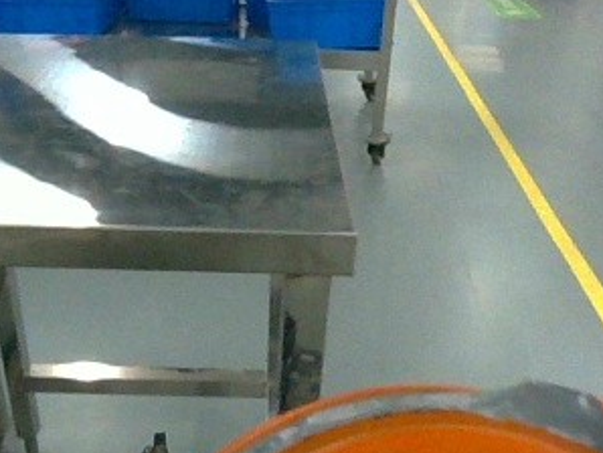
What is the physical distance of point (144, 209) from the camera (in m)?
0.680

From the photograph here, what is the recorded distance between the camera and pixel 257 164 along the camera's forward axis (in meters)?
0.777

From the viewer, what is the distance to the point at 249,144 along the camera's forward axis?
82.7 centimetres

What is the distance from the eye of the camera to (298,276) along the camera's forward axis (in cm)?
66.4

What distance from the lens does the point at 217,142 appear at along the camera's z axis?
83.0 centimetres

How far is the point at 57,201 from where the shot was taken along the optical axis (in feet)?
2.247

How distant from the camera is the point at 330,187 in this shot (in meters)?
0.736

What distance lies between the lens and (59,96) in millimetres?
936

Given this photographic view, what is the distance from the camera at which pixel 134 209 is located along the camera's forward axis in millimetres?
680
